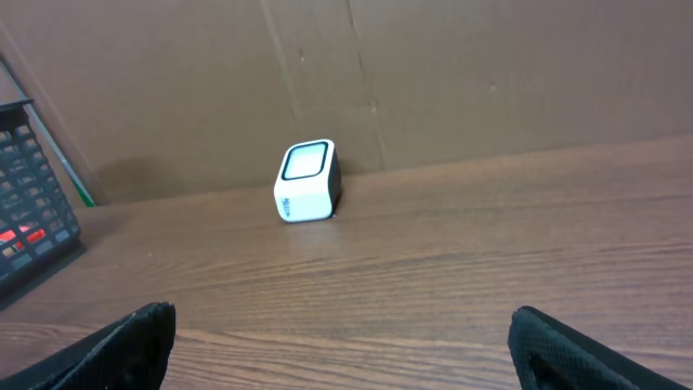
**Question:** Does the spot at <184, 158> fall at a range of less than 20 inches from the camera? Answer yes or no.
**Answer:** no

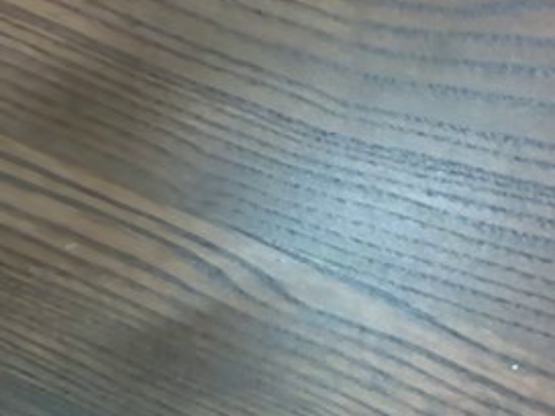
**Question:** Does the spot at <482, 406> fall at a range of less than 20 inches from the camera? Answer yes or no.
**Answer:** yes

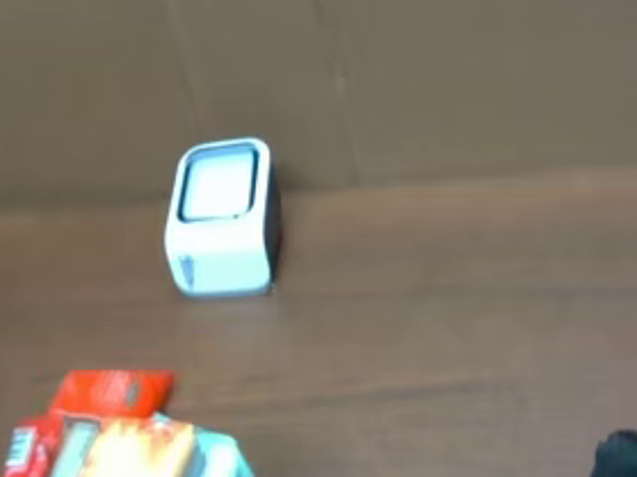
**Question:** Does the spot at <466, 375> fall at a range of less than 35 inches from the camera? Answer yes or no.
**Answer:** yes

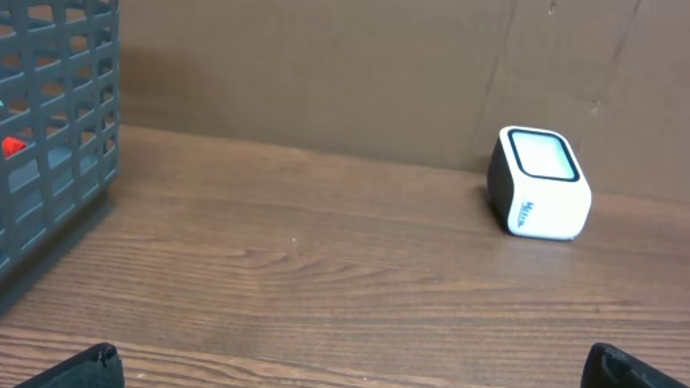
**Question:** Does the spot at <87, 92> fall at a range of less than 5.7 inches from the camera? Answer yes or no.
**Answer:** no

